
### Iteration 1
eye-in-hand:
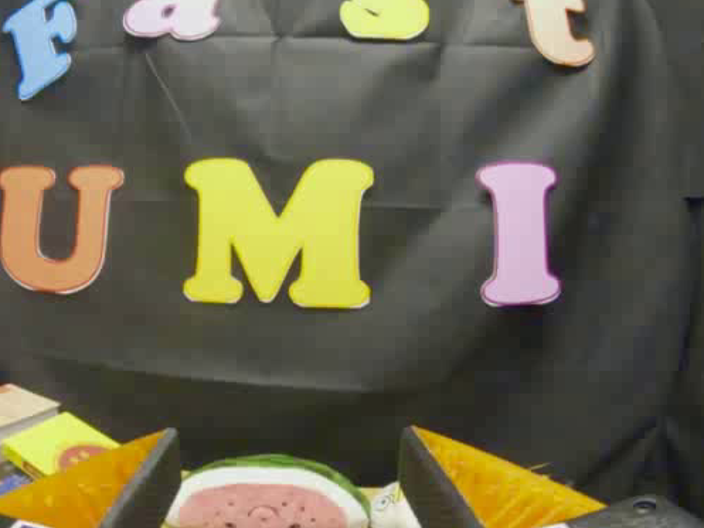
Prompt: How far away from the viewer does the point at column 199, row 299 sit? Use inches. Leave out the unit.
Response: 32.6

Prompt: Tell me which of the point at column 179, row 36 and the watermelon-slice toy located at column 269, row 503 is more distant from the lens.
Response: point at column 179, row 36


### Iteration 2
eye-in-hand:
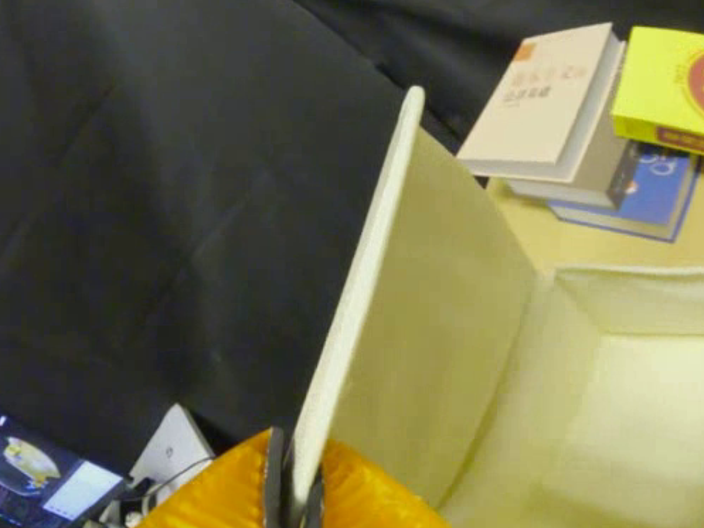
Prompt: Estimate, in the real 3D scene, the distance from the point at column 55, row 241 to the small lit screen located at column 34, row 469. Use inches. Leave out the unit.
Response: 18.8


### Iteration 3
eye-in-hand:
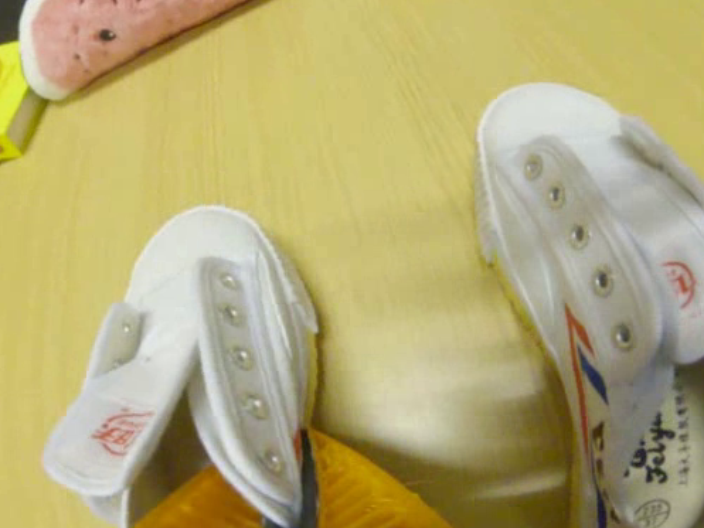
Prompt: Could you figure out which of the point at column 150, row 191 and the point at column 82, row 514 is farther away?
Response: point at column 150, row 191

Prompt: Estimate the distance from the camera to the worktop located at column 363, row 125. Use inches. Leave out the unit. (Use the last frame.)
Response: 9.9

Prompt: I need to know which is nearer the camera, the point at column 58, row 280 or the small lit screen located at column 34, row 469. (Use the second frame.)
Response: small lit screen located at column 34, row 469

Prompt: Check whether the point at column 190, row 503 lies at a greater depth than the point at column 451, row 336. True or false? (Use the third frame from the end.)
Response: false

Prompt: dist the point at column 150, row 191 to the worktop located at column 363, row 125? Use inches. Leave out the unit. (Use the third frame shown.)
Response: 5.8

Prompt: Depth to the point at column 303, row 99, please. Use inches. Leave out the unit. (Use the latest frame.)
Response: 10.9

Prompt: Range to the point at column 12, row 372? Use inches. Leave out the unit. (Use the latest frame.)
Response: 9.3

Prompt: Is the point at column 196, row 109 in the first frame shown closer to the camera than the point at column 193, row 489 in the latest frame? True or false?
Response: false

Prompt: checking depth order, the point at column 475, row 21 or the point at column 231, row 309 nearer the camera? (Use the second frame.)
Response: point at column 475, row 21

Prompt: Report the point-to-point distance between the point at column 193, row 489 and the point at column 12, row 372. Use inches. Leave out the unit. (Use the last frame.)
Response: 9.0

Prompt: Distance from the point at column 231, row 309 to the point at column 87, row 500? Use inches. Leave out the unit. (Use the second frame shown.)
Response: 20.5

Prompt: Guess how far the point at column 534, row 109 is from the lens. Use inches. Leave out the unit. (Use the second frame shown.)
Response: 20.7

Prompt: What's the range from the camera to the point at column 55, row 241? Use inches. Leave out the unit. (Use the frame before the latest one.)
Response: 28.1

